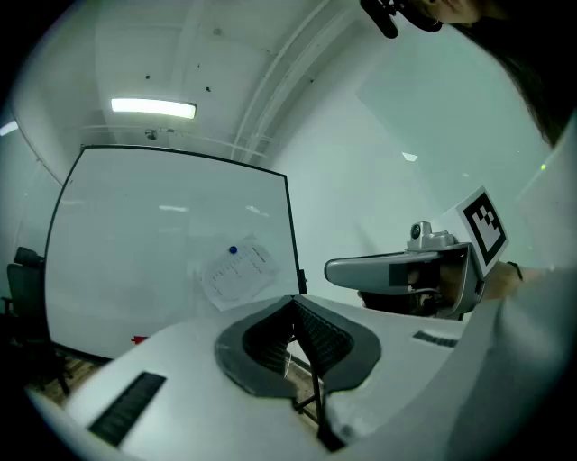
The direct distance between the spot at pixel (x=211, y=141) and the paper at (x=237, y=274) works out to 272.4 centimetres.
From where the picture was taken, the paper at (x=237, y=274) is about 50.6 centimetres away.
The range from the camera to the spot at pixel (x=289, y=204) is 77.6 centimetres.
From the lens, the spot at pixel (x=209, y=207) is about 52.5 centimetres away.
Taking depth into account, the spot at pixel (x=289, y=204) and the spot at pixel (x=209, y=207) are 42.6 centimetres apart.
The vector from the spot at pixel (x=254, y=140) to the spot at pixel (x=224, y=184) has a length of 196.0 centimetres.
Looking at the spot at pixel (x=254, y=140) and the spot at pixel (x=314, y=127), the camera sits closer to the spot at pixel (x=314, y=127).
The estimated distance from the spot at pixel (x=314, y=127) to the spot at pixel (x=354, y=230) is 130.9 centimetres.
